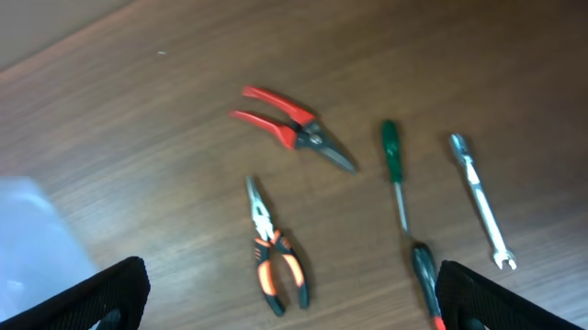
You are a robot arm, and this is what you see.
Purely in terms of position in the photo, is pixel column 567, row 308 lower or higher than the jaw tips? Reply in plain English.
Pixel column 567, row 308 is lower in the photo.

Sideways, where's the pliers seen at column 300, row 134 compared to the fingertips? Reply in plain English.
From here, 10 mm to the right.

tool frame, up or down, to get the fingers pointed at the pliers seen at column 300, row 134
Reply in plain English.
Shift down.

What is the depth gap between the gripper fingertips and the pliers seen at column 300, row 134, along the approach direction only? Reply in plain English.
Around 273 mm forward.

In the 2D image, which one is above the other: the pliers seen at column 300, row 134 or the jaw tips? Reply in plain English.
In the 2D image, the pliers seen at column 300, row 134 is above the jaw tips.

